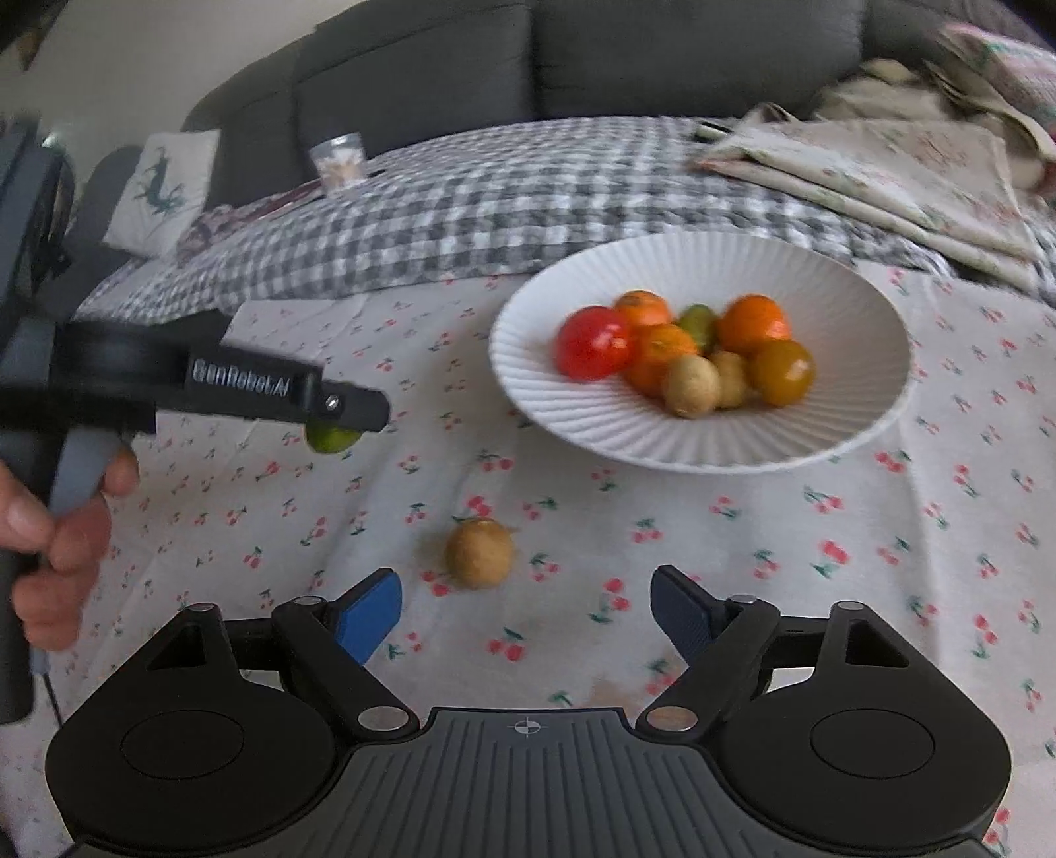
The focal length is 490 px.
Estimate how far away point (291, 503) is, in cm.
25.5
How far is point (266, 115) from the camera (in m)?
0.86
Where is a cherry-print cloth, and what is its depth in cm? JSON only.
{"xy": [929, 525], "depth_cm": 15.7}
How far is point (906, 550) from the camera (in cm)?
15.4
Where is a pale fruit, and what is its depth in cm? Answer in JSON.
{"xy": [691, 383], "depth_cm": 19.8}
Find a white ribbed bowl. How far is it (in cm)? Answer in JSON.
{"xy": [856, 338], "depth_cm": 20.7}
